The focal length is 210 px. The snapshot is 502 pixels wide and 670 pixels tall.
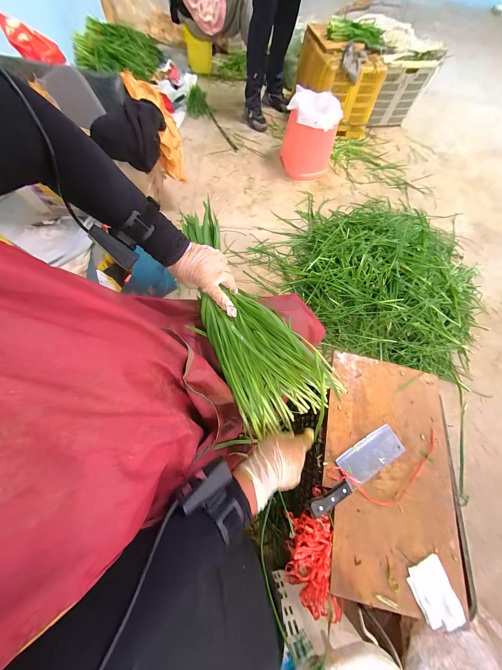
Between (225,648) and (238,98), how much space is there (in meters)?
2.429

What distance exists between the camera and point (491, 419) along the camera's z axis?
861mm

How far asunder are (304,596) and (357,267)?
3.265ft

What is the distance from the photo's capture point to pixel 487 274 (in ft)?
3.791

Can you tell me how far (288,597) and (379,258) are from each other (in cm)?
113.2

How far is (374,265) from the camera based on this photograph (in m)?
0.916

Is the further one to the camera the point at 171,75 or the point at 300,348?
the point at 171,75

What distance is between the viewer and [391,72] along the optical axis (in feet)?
4.303

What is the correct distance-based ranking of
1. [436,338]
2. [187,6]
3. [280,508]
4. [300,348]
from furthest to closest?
[187,6] > [436,338] > [280,508] > [300,348]

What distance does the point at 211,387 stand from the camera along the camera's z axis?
0.345m

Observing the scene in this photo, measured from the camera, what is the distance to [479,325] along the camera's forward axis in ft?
3.355

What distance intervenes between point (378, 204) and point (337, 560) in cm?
163.1

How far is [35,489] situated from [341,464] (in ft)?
1.761

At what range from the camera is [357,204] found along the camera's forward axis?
4.196ft

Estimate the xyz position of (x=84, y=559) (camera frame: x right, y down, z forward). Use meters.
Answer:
(-0.120, 0.162, 0.155)

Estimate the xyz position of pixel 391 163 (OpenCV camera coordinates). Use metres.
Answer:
(0.957, -1.170, 1.463)

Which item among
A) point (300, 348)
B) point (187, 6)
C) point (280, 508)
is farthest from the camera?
point (187, 6)

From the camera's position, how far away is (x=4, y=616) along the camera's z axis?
4.75 inches

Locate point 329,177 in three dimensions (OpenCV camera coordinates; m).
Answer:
(0.505, -1.012, 1.378)

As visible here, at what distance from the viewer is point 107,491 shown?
17.7 centimetres

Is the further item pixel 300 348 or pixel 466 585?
pixel 466 585

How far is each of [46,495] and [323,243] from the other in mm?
1172
